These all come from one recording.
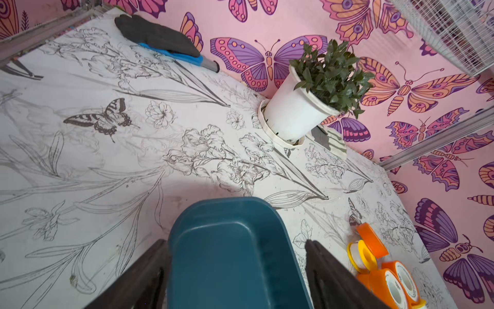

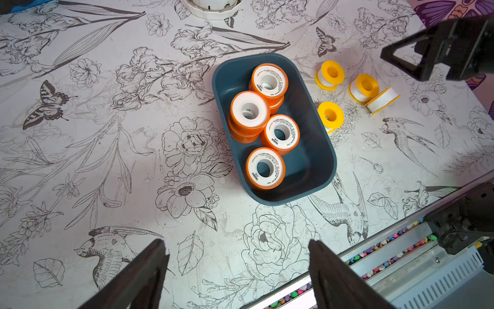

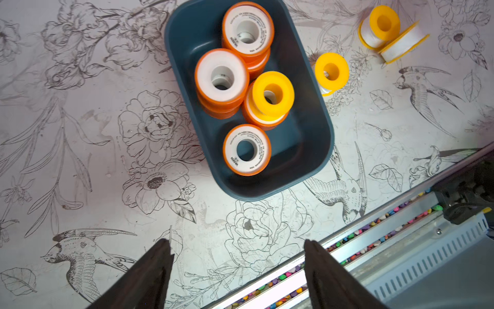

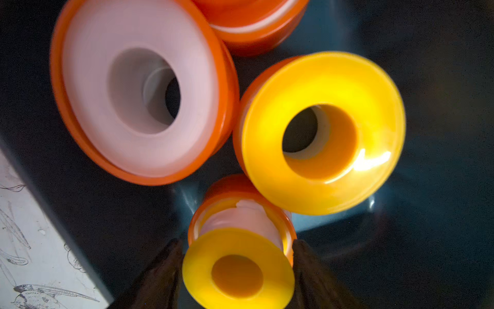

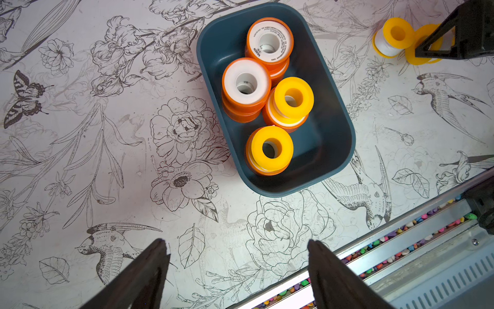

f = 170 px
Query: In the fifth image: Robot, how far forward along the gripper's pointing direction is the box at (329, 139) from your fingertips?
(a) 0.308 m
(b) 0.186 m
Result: b
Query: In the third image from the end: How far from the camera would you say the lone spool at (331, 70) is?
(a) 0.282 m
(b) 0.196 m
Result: a
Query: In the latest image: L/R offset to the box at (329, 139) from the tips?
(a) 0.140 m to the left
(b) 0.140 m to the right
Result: b
